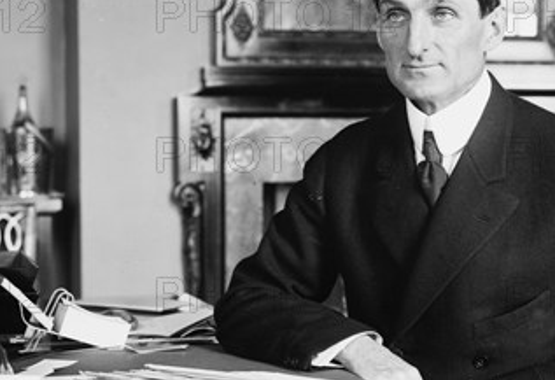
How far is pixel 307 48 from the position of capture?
208 inches

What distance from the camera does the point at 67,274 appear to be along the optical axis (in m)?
5.37

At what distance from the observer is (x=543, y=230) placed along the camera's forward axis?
2.12 m

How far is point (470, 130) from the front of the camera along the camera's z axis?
7.38ft

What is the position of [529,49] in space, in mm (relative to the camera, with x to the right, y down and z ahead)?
(1071, -595, 5513)

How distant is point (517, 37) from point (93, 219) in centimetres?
193

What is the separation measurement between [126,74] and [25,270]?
2670 millimetres

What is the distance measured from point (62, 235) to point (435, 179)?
336 cm

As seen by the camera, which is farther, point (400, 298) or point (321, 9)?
point (321, 9)

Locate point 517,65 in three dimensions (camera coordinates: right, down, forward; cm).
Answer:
(101, -53, 549)

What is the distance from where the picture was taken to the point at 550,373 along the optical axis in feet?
6.48

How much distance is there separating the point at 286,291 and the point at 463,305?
0.33 m

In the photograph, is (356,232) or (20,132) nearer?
(356,232)

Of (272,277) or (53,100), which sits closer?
(272,277)

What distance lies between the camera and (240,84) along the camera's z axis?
17.0 feet

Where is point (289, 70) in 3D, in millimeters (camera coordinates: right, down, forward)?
(50, -480, 5269)

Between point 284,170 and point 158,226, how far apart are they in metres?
0.55

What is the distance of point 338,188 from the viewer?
7.73 ft

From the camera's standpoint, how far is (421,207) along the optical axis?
87.5 inches

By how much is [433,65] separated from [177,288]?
2743mm

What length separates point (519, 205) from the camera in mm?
2142
